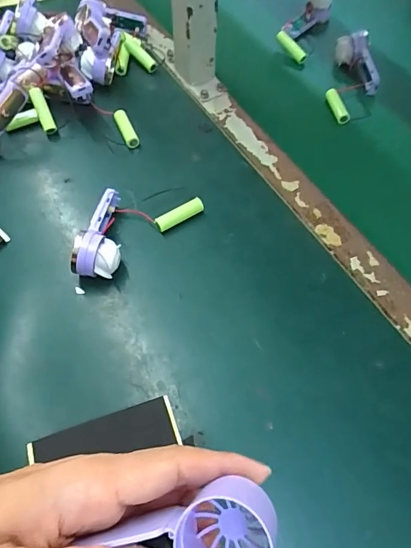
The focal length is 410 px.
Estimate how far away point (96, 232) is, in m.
0.362
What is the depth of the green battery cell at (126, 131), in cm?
46.3
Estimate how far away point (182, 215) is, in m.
0.396
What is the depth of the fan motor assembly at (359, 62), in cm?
52.8
